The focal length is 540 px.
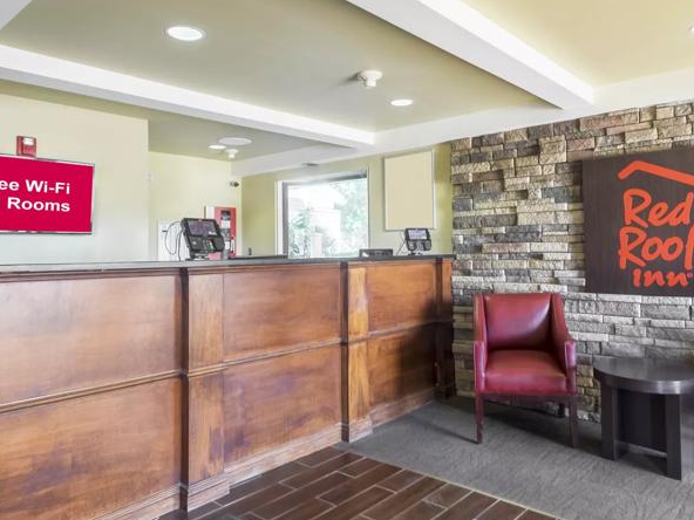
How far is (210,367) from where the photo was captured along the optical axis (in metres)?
2.89

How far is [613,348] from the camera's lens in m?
3.81

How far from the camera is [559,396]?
3342 mm

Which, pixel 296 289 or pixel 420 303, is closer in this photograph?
pixel 296 289

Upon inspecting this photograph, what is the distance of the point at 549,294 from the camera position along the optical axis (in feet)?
13.0

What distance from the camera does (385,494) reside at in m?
2.88

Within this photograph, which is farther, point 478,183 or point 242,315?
point 478,183

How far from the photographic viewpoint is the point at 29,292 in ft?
7.78

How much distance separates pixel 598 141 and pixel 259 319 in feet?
9.16

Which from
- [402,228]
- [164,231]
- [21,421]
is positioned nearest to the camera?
[21,421]

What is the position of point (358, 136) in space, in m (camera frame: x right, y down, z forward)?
(0.13, -1.26, 5.40)

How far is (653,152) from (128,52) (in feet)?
11.6

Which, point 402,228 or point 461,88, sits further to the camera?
point 402,228

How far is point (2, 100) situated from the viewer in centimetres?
436

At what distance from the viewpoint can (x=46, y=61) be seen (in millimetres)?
3451

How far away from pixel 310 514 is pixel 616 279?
2.64 m

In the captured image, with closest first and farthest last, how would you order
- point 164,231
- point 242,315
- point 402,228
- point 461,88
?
point 242,315
point 461,88
point 402,228
point 164,231

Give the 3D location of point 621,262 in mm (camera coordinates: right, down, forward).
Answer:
(2008, 20, 3731)

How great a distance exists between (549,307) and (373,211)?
241cm

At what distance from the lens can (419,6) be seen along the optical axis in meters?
2.35

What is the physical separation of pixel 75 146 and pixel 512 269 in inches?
150

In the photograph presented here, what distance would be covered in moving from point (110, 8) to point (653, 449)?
3920 mm

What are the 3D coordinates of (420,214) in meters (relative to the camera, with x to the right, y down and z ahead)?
(0.74, -0.45, 5.24)
